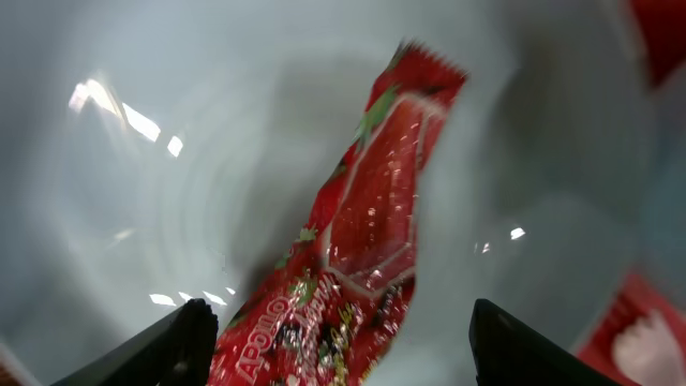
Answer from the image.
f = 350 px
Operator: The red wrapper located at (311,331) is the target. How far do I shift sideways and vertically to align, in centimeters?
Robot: 0.8 cm left; 0.6 cm down
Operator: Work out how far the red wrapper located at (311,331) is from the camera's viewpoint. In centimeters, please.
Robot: 9.8 cm
